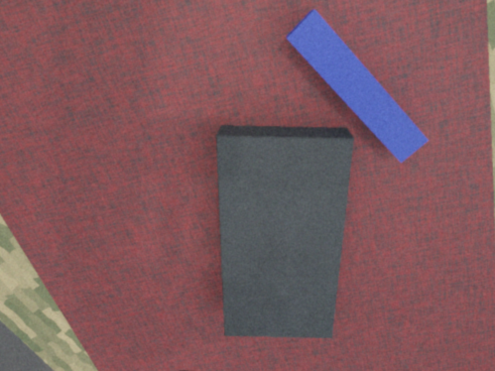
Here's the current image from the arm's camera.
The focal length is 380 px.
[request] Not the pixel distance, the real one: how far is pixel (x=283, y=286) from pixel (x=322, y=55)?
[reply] 170 mm
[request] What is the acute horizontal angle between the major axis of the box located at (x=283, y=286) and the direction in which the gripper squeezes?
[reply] 89 degrees
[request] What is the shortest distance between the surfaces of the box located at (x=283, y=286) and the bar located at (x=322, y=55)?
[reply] 11 mm
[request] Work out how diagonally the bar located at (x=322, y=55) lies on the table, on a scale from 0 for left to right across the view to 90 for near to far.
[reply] 44 degrees
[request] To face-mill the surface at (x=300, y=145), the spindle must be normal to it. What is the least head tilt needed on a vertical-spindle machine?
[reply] 0 degrees
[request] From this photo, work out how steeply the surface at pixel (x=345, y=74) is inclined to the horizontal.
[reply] 0 degrees
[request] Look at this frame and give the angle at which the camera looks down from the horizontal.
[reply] 66 degrees
